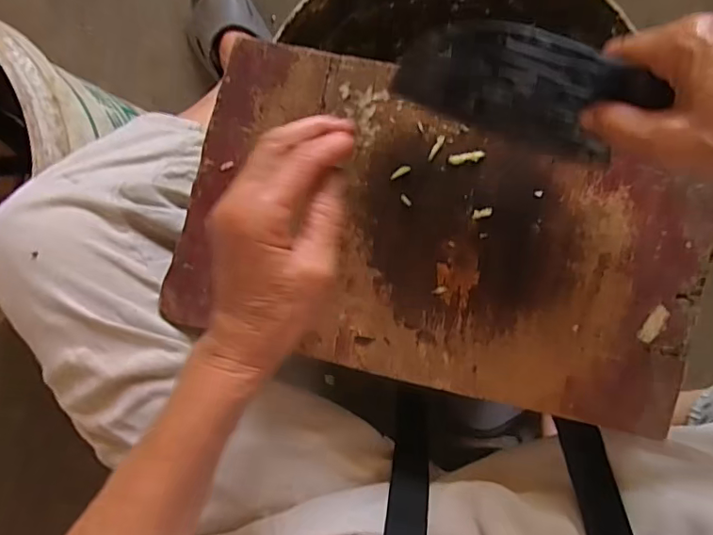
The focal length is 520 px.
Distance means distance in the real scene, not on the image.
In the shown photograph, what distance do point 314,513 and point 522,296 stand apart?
8.95 inches

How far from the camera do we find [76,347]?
373 millimetres

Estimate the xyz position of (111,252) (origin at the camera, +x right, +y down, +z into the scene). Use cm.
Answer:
(-17.8, -1.1, 38.9)

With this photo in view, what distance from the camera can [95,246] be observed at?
0.383 m

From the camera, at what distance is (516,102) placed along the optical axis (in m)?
0.303

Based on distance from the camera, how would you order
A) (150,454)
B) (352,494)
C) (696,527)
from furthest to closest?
(352,494)
(696,527)
(150,454)

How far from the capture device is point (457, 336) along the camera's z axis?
0.370 meters

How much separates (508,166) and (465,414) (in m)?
0.418

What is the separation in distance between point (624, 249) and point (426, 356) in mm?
154

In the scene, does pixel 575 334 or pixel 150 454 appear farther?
pixel 575 334

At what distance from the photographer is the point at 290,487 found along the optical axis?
0.416 meters

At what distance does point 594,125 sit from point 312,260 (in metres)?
0.168

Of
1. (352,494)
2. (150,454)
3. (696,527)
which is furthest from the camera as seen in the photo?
(352,494)

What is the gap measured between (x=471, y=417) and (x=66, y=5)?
0.796 m

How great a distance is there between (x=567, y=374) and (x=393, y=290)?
13.5cm

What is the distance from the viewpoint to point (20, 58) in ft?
1.496

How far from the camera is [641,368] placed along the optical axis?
0.351 m

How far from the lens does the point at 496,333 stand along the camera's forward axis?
366 millimetres

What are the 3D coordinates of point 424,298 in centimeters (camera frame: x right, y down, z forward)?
(4.9, 2.2, 37.2)

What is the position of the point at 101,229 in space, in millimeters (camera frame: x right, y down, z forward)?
(-186, -28, 389)

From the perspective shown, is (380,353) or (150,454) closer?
(150,454)

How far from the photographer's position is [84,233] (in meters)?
0.380

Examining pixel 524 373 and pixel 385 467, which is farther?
pixel 385 467
